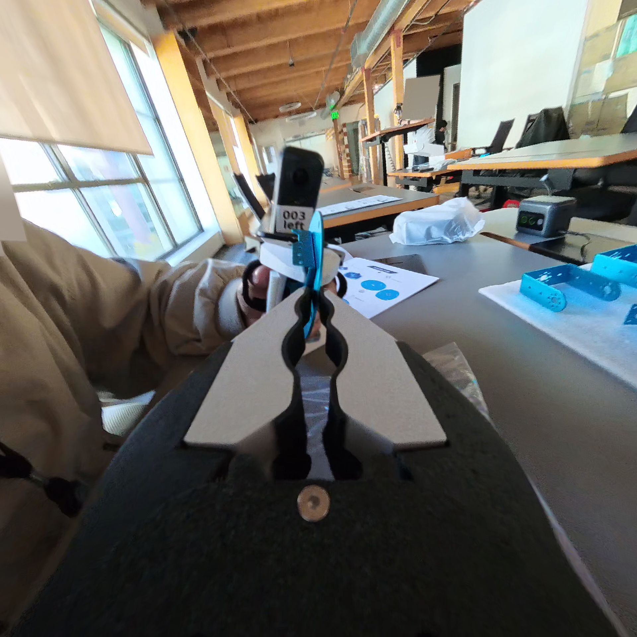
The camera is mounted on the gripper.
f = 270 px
### Which one is more distant from the lens: pixel x=188, y=181 or pixel x=389, y=196? Tell me briefly.
Looks like pixel x=188, y=181.

### How far is pixel x=96, y=9 from pixel x=146, y=89? A rough figure will do. Tell me briefly.
That's roughly 3 feet.

### Is pixel x=401, y=454 nearer the camera than pixel x=238, y=214 is?
Yep

### how far between pixel x=401, y=454 and pixel x=238, y=214
A rough figure will do. Tell me briefly.
About 17 feet, straight-line.

### how far away is pixel x=146, y=89 from the camera in this shot
A rough figure will do. Tell me briefly.
Close to 12 feet.

